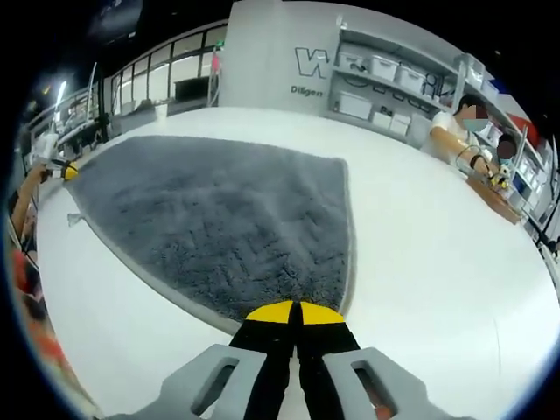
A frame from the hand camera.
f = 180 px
The distance between the lens and pixel <377, 104> is 200 centimetres.
Between pixel <242, 197> and pixel <300, 170>, the one closer to the camera is pixel <242, 197>.
Between pixel <206, 157> and pixel <233, 174>, the one that lies farther from the camera is pixel <206, 157>.
Of pixel <334, 339> and pixel <187, 93>, the one nearer the lens is pixel <334, 339>.
The direct distance between pixel <233, 174> and pixel <300, 170> works out to 10 centimetres.
From pixel <377, 104> to pixel <242, 197> it is 269 centimetres.
